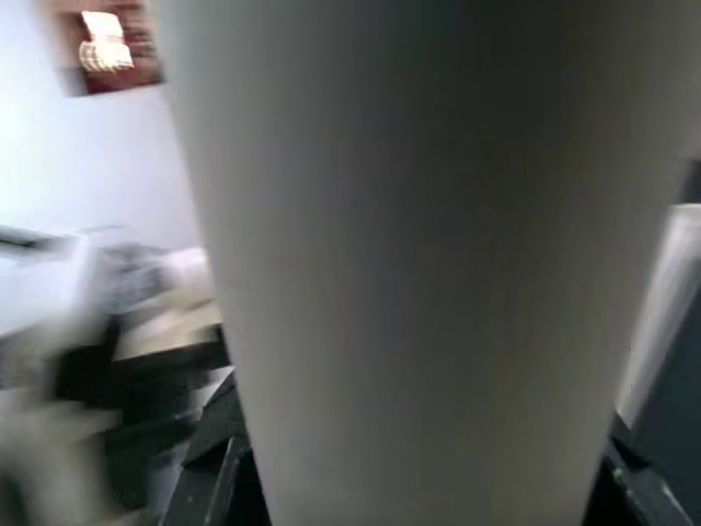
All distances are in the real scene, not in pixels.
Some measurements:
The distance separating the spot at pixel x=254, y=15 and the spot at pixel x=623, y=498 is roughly 7.4 cm.
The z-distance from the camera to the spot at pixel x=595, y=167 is 4.2 cm.
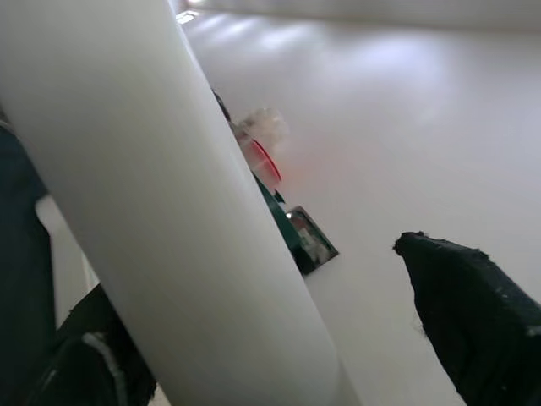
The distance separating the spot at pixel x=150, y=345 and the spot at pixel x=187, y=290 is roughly 1.4 cm.
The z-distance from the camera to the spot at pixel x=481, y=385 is 6.6 cm.
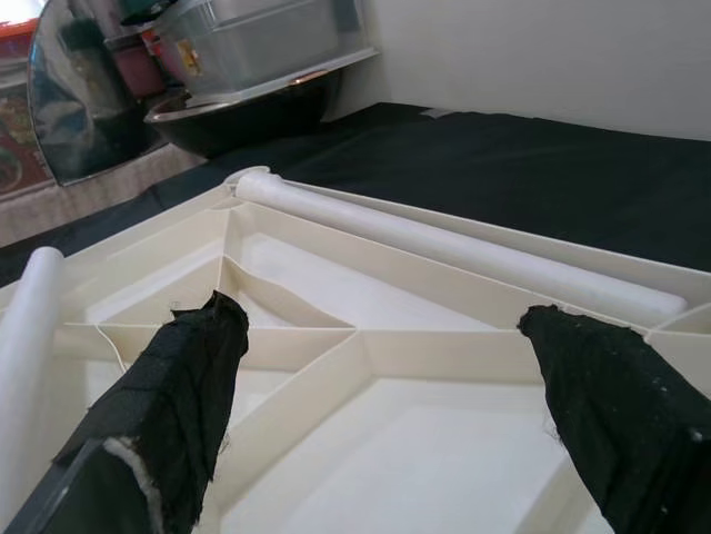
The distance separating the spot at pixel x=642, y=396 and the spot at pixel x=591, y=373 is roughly 1.2 cm.
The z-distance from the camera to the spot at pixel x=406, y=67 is 70.2 cm.
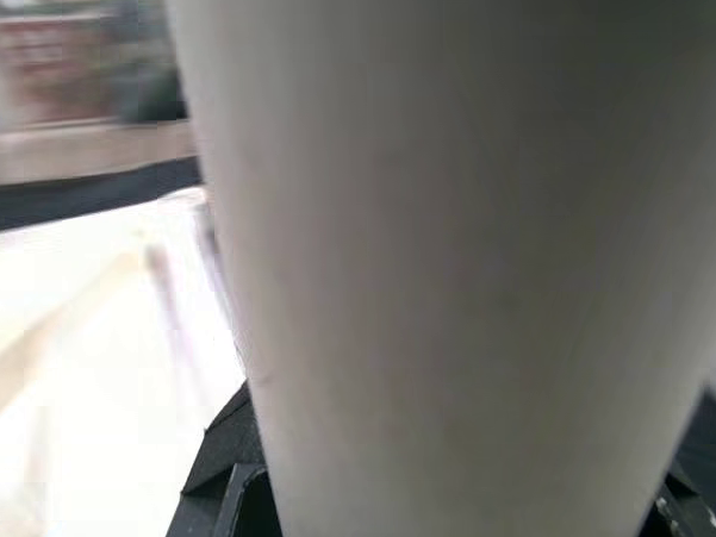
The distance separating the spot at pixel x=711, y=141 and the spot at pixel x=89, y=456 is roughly 29.9 cm.
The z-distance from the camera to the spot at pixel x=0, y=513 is 23.0 cm.
